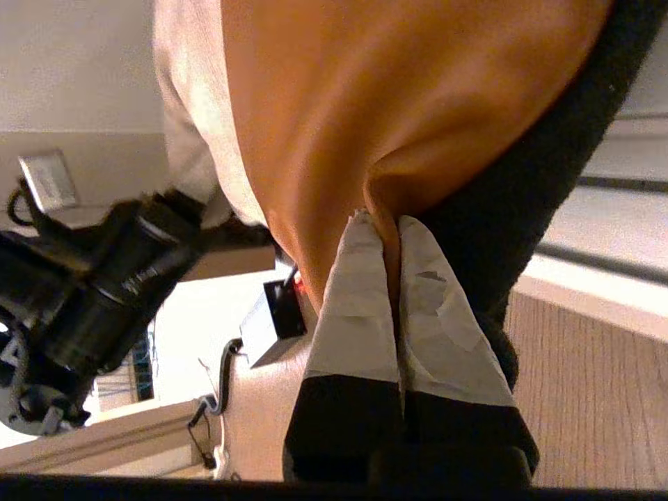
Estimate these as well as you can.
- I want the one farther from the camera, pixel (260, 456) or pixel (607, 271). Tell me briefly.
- pixel (260, 456)
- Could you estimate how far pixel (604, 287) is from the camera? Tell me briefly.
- It's roughly 8.7 inches from the lens.
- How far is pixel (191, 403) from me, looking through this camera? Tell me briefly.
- Estimated at 58.0 inches.
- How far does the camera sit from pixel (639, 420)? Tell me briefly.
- The depth is 11.0 inches.
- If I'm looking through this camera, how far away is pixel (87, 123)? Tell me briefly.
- Depth: 20.0 inches.
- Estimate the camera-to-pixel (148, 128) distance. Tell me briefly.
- 21.2 inches, roughly.
